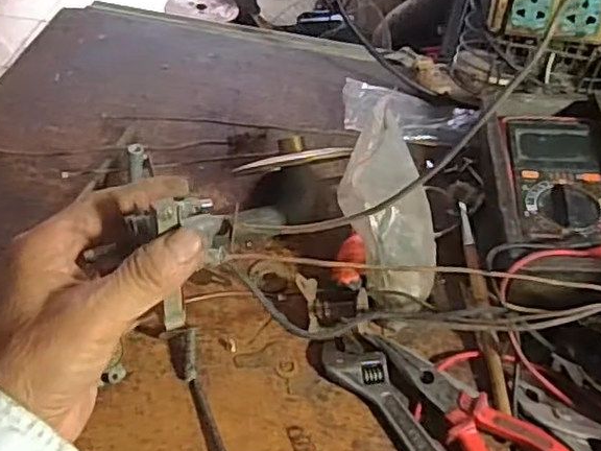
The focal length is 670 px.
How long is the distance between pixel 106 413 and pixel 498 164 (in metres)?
0.330

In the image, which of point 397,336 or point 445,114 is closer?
point 397,336

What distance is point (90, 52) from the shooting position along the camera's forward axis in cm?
62.9

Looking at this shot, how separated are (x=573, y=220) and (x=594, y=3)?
7.85 inches

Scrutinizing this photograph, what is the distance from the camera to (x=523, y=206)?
50.0 centimetres

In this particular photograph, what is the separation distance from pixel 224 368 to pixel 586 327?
0.812 ft

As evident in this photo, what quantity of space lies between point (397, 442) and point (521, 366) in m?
0.097

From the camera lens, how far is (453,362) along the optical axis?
1.443ft

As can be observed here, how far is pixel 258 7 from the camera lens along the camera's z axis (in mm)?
1999

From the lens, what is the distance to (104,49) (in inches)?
25.04

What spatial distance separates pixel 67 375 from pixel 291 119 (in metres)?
0.368

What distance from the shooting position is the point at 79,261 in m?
0.324

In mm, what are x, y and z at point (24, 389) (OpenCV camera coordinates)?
(-115, 68, 281)

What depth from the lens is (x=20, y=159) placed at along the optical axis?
522 millimetres

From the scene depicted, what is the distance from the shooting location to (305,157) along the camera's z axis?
1.628 ft

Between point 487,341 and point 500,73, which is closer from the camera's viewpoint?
point 487,341

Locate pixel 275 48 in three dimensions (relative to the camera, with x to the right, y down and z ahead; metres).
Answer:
(-0.025, -0.182, 0.673)

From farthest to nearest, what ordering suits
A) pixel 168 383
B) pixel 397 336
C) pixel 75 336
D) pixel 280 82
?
pixel 280 82 → pixel 397 336 → pixel 168 383 → pixel 75 336

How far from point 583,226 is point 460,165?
13.0 centimetres

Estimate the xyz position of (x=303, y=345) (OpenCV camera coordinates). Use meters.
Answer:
(0.002, 0.077, 0.438)

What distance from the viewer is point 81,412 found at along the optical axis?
1.061 ft

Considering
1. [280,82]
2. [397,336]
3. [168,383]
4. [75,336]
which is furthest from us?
[280,82]
